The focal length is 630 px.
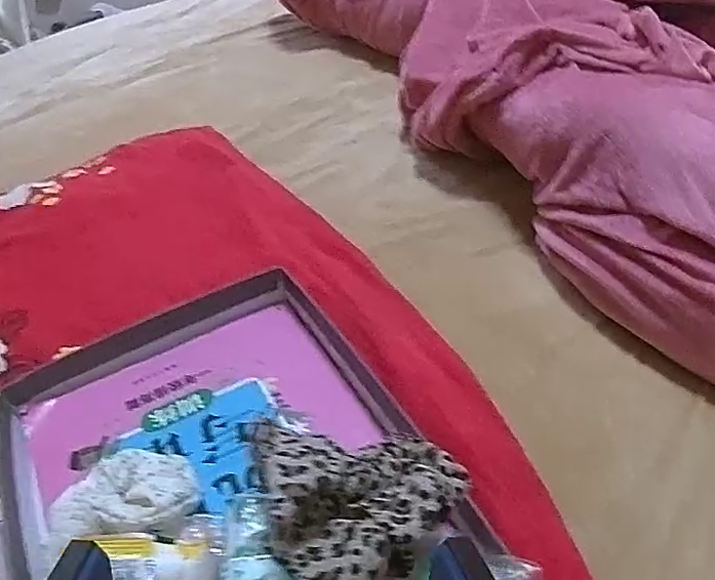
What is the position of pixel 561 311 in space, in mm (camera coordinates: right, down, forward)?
(148, 12, 440)

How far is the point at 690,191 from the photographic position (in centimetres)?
37.0

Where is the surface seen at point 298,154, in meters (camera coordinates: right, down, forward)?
(-0.063, -0.153, 0.693)

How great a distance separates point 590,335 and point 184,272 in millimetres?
327

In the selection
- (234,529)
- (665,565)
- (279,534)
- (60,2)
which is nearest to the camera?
(279,534)

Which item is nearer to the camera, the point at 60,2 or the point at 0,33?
the point at 0,33

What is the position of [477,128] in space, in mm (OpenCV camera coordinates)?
(112, -150, 561)

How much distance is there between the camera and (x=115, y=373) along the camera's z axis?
16.42 inches

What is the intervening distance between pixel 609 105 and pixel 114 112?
29.39 inches

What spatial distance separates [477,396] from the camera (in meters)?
0.364

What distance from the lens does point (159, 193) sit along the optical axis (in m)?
0.624

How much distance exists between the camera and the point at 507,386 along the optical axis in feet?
1.274

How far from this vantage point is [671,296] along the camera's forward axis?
36.7 centimetres

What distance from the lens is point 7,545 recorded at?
284 mm

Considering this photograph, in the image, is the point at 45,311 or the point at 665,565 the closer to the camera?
the point at 665,565

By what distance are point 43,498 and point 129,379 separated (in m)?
0.105

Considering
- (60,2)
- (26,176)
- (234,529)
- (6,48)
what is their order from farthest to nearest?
1. (60,2)
2. (6,48)
3. (26,176)
4. (234,529)

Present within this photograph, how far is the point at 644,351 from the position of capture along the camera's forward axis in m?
0.401

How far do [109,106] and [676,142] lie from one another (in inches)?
33.15

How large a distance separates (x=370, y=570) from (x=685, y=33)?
488 millimetres

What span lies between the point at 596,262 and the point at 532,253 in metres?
0.088

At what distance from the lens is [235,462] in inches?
13.87

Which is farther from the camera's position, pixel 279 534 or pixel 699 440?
pixel 699 440
